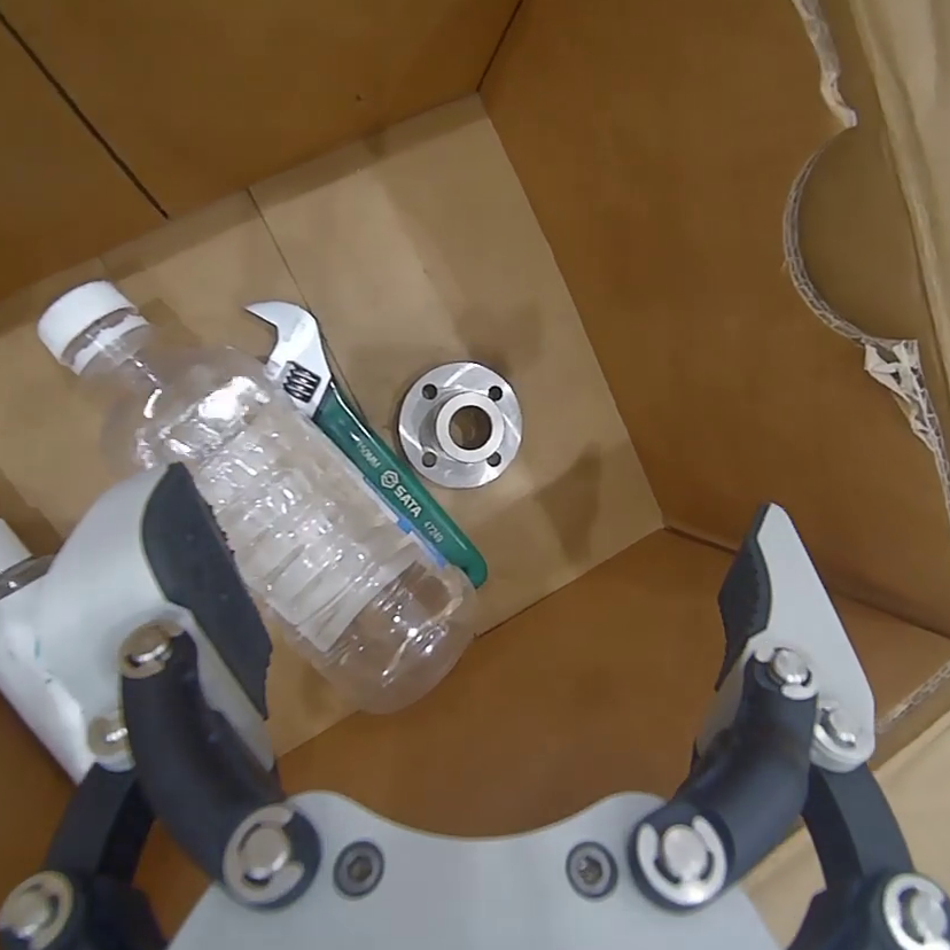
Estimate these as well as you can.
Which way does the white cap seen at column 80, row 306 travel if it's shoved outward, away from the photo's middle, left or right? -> Left.
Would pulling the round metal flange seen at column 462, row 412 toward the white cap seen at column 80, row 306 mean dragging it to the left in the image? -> Yes.
